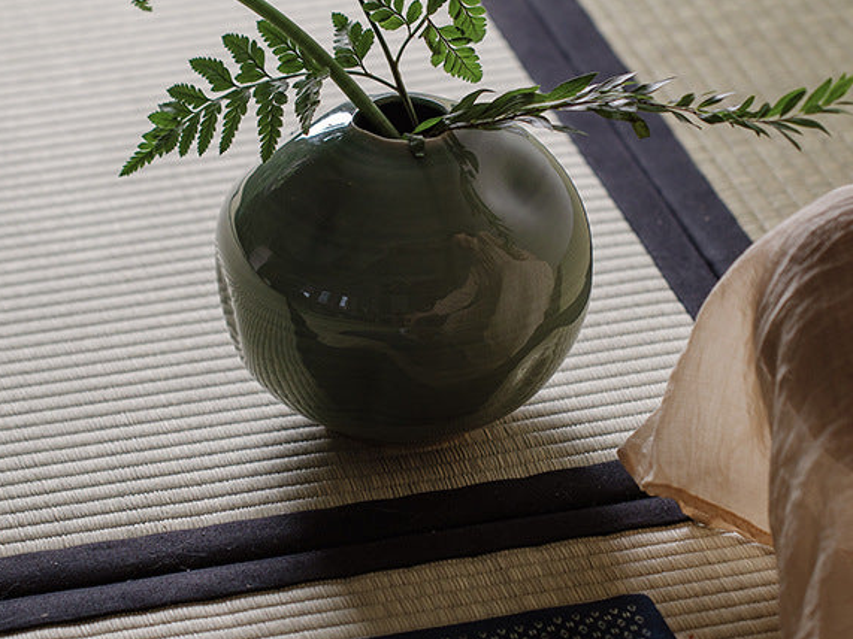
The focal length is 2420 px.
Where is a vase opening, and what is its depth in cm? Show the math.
Location: (402, 114)
Opposite edges: (353, 121), (447, 106)
Apparent size = √((447 - 353)² + (121 - 106)²) = 95 px
Real size ≈ 5.4 cm
Depth = focal length · real size / apparent size = 2420 · 5.4 / 95 = 137.6 cm
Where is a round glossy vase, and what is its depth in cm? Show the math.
Location: (405, 275)
Opposite edges: (220, 281), (590, 269)
Apparent size = √((590 - 220)² + (281 - 269)²) = 370 px
Real size ≈ 20.4 cm
Depth = focal length · real size / apparent size = 2420 · 20.4 / 370 = 133.4 cm
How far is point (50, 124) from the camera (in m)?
1.726
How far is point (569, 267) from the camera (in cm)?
135.5
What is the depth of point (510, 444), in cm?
146.9
